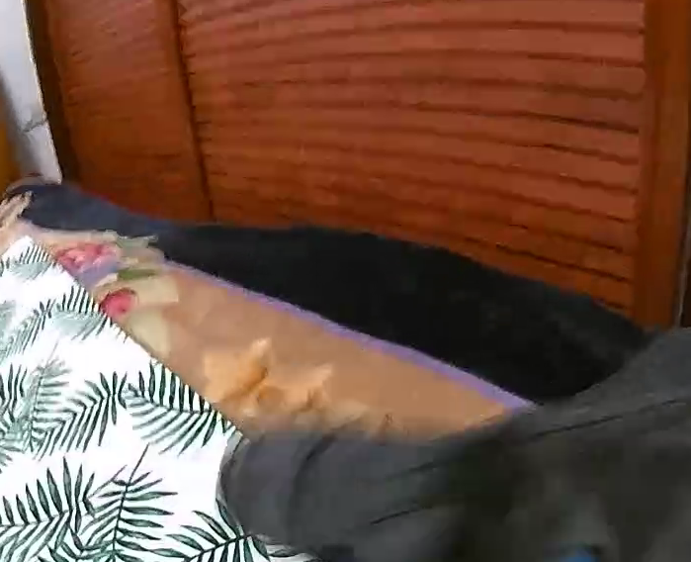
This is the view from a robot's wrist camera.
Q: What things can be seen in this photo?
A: Slatted wooden panels, a leaf-print fabric, a floral fabric, dark fabric
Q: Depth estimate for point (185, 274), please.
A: 61.5 centimetres or so.
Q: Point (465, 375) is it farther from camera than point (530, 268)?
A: No
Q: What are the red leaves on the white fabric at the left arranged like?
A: The leaves on the white fabric are green, not red, and they look like scattered palm or fern fronds.
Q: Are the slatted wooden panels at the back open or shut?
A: Shut
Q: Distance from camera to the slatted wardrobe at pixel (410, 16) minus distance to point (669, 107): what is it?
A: The slatted wardrobe at pixel (410, 16) is farther by 13.7 centimetres.
